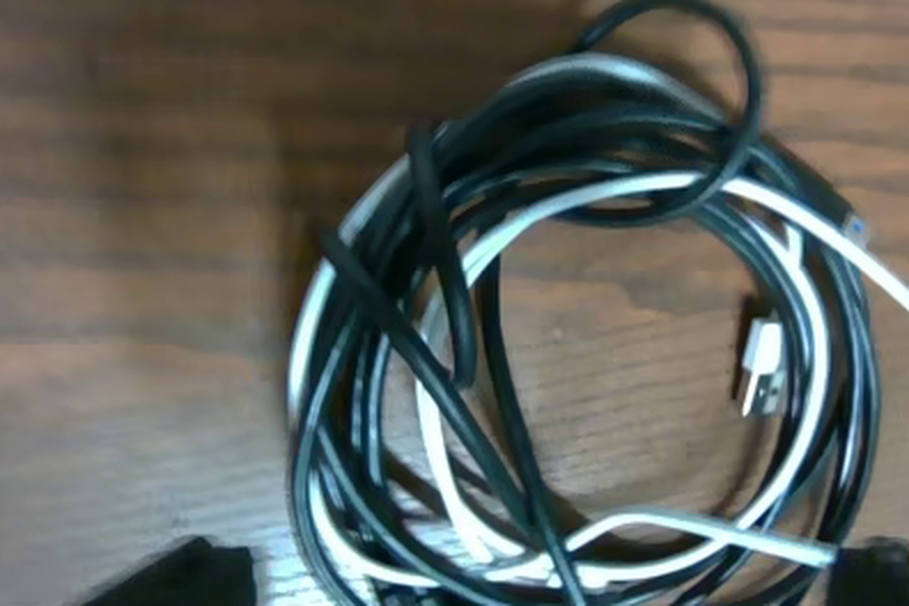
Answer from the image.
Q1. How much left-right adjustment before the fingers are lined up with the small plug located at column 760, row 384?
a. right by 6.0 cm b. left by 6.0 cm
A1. a

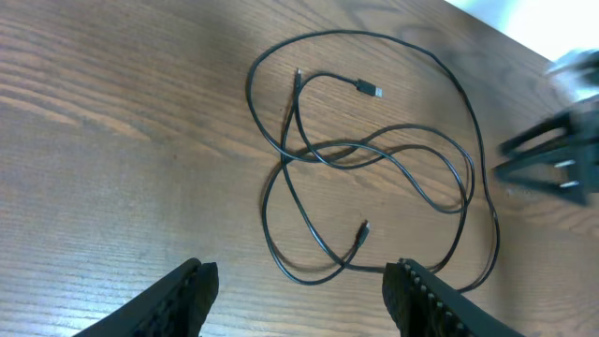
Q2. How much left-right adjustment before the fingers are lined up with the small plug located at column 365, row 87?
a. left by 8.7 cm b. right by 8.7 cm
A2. b

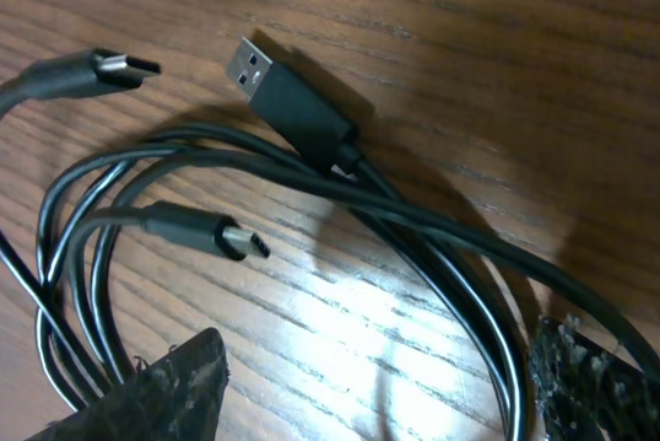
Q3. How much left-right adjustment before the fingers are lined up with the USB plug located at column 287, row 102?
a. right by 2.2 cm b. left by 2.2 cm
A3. b

